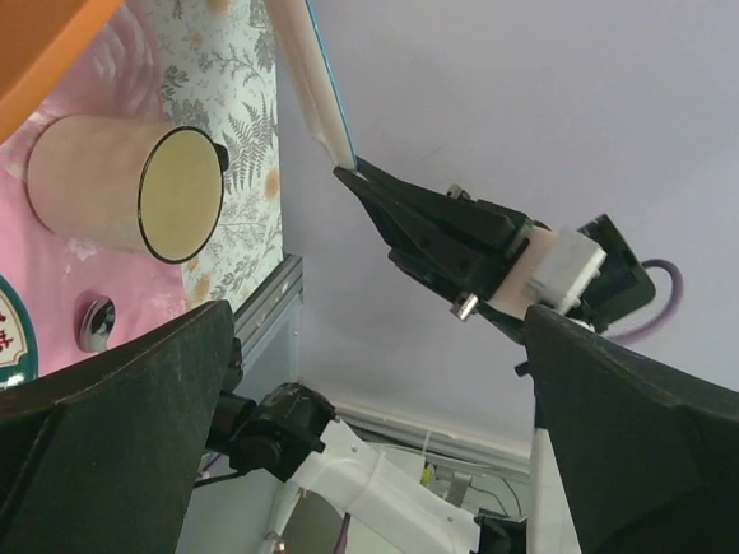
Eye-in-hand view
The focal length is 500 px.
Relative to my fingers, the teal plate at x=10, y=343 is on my left.
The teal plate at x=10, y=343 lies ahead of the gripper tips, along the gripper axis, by 6.2 cm.
